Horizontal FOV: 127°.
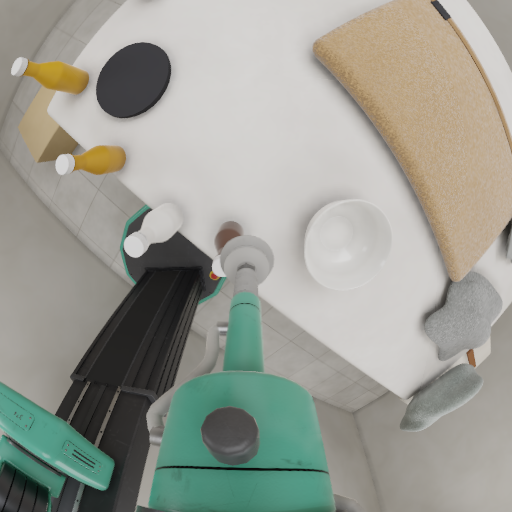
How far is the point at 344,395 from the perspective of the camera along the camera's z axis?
1.928m

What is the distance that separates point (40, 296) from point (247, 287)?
48.45 inches

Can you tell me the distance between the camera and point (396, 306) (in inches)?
22.42

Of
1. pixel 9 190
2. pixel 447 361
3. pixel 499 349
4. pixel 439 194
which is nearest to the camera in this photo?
pixel 439 194

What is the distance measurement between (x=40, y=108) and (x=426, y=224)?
1666 millimetres

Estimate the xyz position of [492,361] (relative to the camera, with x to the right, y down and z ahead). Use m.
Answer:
(2.234, 0.997, 1.187)

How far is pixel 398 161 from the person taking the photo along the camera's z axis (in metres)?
0.395

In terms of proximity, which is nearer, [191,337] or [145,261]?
[145,261]

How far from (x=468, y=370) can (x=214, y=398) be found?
1241 millimetres

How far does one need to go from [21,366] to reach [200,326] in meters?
1.136

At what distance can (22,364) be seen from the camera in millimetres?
505

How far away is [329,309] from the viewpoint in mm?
561

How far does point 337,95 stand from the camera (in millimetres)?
360

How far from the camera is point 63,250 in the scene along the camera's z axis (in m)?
1.053

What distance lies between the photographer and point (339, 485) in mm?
1085

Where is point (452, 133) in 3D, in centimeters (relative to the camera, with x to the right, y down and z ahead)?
(43.2, -26.9, 32.6)

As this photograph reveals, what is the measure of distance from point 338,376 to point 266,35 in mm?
2216

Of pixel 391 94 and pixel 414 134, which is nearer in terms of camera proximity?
pixel 391 94

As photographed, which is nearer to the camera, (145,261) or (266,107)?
(266,107)

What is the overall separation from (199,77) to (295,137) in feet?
0.736

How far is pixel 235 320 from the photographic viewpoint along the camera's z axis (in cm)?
11.0

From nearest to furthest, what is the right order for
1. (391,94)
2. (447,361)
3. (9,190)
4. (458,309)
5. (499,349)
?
(391,94)
(458,309)
(447,361)
(9,190)
(499,349)

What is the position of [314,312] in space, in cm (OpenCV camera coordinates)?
(14.9, 14.4, 56.3)
